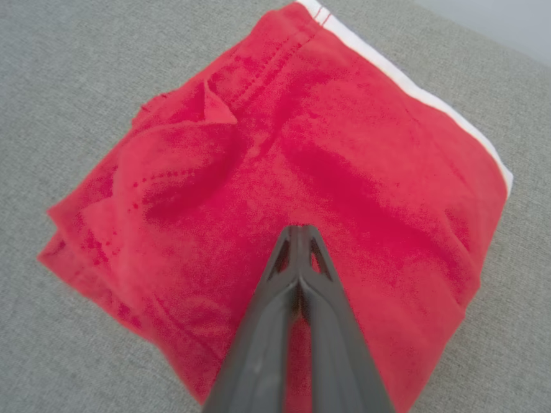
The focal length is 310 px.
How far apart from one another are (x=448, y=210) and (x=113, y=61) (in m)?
0.197

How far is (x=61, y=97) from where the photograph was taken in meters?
0.178

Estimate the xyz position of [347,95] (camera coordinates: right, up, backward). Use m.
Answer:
(0.030, 0.046, -0.122)

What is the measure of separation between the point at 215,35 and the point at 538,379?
0.842 ft

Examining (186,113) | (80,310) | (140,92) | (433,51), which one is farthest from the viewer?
(433,51)

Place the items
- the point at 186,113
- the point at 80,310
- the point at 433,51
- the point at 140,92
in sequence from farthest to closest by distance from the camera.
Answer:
1. the point at 433,51
2. the point at 140,92
3. the point at 80,310
4. the point at 186,113

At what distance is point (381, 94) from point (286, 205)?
2.48 inches

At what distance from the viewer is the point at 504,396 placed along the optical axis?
12.7cm

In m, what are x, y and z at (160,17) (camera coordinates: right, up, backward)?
(-0.073, 0.120, -0.198)

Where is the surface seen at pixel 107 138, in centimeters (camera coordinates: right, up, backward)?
(-8.7, 3.6, -16.8)

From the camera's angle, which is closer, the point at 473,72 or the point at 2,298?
the point at 2,298

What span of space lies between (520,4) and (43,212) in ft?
1.497

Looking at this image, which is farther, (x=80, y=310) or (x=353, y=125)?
(x=80, y=310)

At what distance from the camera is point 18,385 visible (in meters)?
0.141

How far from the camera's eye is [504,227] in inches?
5.96

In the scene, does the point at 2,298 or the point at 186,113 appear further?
the point at 2,298

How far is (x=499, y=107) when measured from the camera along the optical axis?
182mm

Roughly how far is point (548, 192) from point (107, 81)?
10.38 inches

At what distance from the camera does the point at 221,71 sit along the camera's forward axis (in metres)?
0.117

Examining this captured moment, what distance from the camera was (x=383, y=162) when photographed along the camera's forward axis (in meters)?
0.114

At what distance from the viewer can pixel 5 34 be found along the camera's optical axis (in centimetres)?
19.6

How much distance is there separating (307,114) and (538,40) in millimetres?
377

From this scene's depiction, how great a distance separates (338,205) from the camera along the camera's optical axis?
0.116 meters
